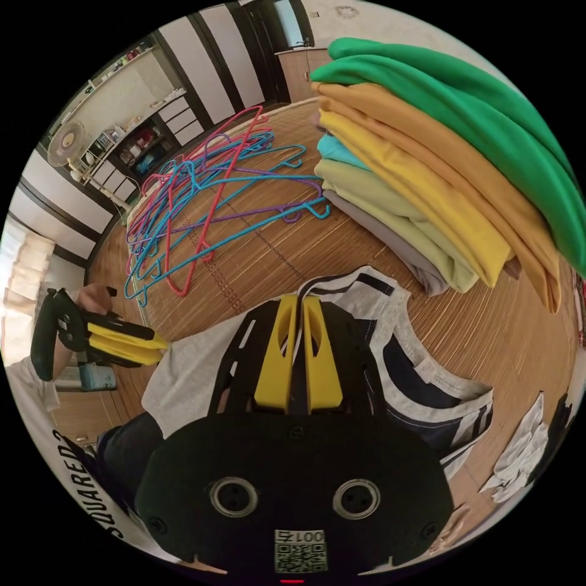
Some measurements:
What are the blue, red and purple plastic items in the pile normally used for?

They are used for hanging up clothes.

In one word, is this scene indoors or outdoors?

Indoors

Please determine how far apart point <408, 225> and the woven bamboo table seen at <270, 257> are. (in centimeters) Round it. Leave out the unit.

19

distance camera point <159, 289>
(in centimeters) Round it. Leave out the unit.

27

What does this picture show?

A fisheye view of a black and yellow gripper over a grey and navy shirt, with a stack of folded colorful clothes and a pile of plastic hangers nearby.

